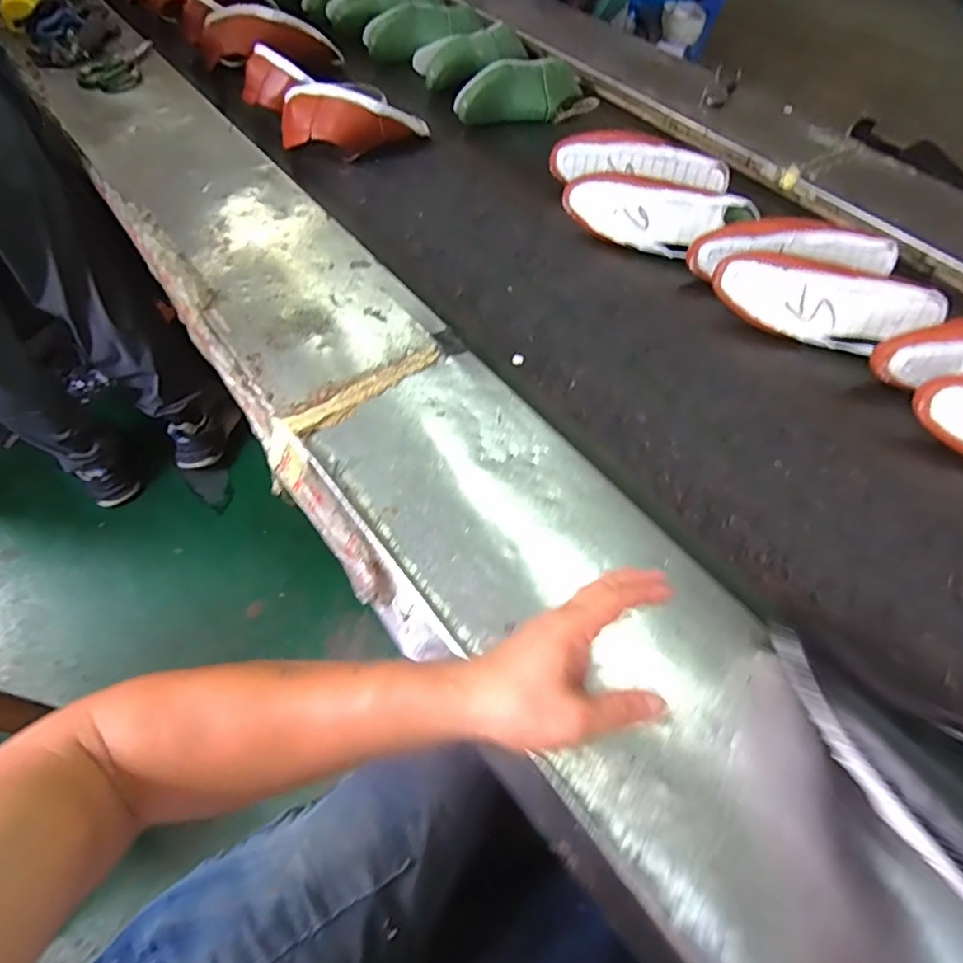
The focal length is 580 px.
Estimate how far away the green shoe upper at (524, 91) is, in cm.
107.5
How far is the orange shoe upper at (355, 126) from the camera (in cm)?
95.9
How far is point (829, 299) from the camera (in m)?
0.709
